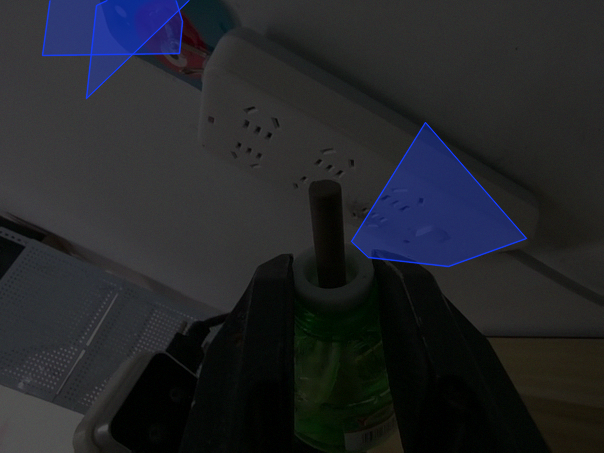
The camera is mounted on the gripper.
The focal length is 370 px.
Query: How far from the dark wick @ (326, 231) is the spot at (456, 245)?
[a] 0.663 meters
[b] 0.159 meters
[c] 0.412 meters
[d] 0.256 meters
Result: [b] 0.159 meters
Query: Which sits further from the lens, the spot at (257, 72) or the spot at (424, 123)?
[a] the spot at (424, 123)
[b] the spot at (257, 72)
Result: [a] the spot at (424, 123)
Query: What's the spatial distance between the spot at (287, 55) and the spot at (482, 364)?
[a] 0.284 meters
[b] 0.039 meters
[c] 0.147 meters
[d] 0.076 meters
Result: [c] 0.147 meters
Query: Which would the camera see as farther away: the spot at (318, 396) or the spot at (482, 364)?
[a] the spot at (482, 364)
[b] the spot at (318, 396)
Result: [b] the spot at (318, 396)
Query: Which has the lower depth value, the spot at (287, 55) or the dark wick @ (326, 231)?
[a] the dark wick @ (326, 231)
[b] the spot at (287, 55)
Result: [a] the dark wick @ (326, 231)
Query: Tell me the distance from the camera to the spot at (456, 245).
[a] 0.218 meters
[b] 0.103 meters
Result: [a] 0.218 meters
